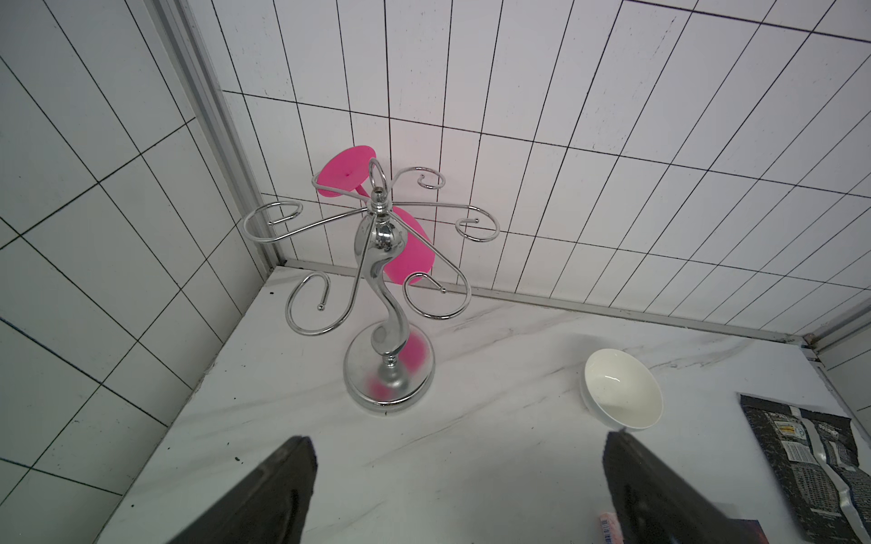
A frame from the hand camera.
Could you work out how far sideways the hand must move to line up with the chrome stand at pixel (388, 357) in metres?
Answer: 0.092 meters left, approximately.
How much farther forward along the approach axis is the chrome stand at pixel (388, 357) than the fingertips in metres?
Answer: Approximately 0.308 meters.
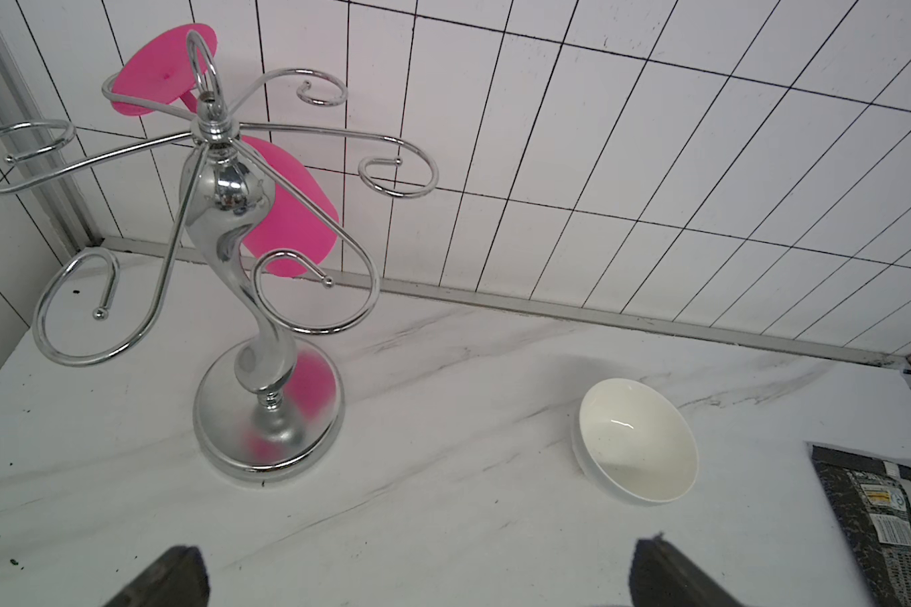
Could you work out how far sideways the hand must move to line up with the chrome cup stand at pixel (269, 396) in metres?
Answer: 0.127 meters left, approximately.
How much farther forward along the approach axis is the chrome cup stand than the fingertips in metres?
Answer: Approximately 0.286 meters.
